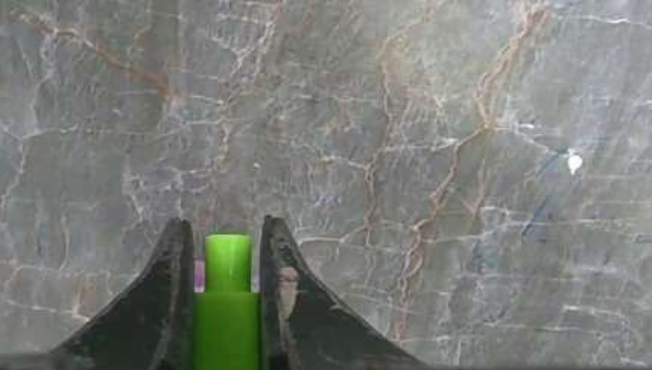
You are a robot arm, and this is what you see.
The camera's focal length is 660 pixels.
If I'm looking through this camera, how far away is point column 180, row 276 in cm? Number only.
10.4
Can you tell how far point column 449, row 29 is from the camera in cm? Number only.
16.0
What distance is there between point column 227, row 171 and point column 90, row 337 in cm? Number only.
9.5
Can you estimate how far point column 449, row 29 is from point column 553, row 46 in cm? Number only.
2.6
Please verify whether the lens is less than 30 cm from point column 553, row 46.
yep
Quick one: point column 365, row 201 nearer the lens than point column 90, row 337?
nope
